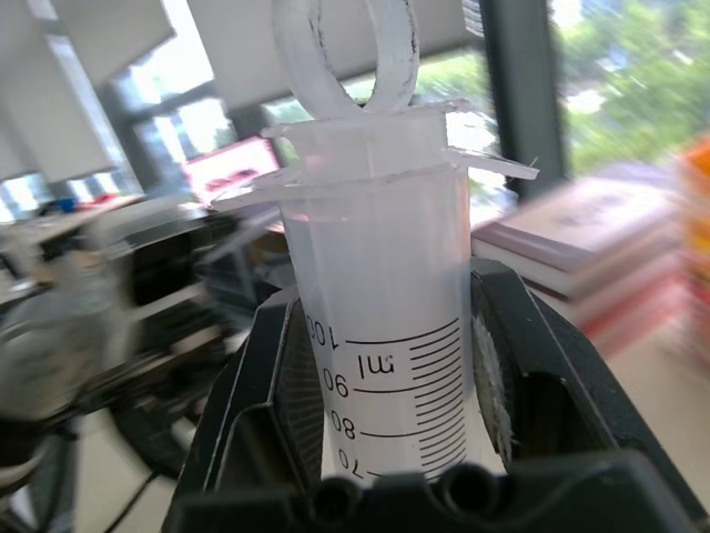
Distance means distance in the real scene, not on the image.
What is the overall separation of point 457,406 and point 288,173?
2.20 inches

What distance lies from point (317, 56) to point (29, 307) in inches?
9.77

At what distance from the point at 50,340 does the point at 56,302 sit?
0.074 feet

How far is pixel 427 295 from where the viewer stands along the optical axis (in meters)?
0.078

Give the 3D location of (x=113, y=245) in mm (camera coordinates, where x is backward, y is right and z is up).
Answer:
(-211, -113, 9)

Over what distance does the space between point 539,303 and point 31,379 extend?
11.13 inches

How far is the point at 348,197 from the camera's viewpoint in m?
0.072

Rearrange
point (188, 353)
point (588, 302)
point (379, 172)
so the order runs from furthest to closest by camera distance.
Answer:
point (588, 302), point (188, 353), point (379, 172)

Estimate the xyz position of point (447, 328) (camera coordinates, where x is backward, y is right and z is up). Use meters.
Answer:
(-0.082, 0.018, -0.012)

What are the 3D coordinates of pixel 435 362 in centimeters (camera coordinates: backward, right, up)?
(-8.2, 1.6, -1.8)

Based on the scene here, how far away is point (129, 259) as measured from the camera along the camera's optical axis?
0.697 ft

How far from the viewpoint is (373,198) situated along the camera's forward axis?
0.072 metres

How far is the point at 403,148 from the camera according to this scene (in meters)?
0.071

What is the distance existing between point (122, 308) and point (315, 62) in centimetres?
20.2

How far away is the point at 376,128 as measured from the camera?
70mm

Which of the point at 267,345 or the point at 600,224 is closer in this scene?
the point at 267,345

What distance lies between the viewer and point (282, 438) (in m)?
0.064

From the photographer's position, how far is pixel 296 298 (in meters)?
0.091

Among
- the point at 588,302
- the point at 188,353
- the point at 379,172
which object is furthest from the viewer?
the point at 588,302

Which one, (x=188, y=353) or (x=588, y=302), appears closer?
(x=188, y=353)

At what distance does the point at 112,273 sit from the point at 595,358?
21.8 centimetres

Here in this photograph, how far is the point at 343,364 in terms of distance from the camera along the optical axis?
84 mm

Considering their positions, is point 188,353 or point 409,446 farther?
point 188,353
